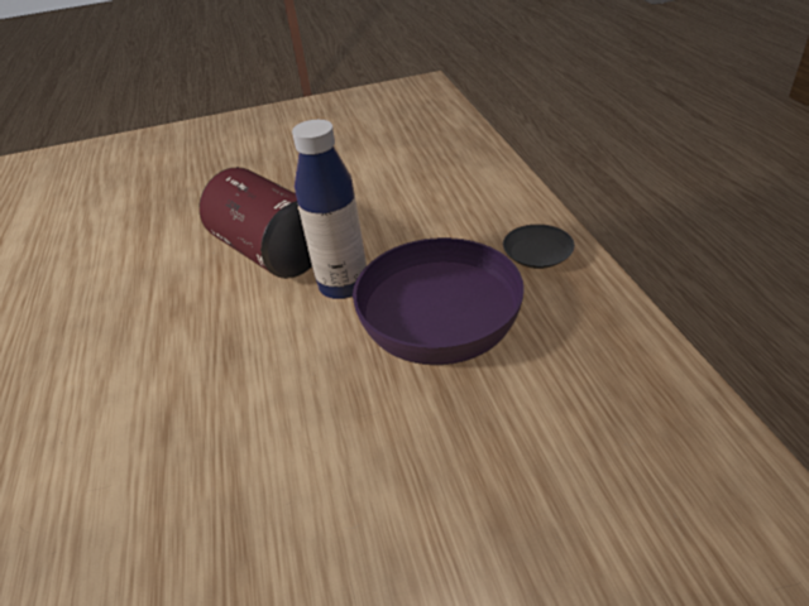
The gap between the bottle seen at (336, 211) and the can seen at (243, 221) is 0.012 m.
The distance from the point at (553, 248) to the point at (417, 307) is 0.144 m.
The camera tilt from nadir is 49°.
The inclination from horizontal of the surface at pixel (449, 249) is 78°.
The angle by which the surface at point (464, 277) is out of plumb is 90°.
